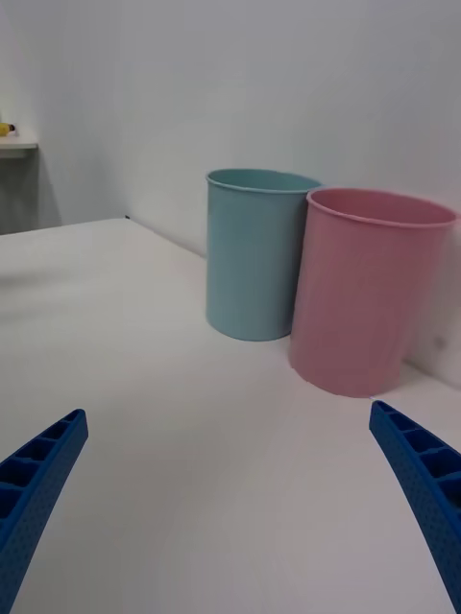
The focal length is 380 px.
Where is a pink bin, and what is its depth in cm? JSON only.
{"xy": [364, 275], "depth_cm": 39.1}
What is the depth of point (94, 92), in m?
1.017
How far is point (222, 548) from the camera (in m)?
0.298
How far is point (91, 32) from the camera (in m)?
0.941
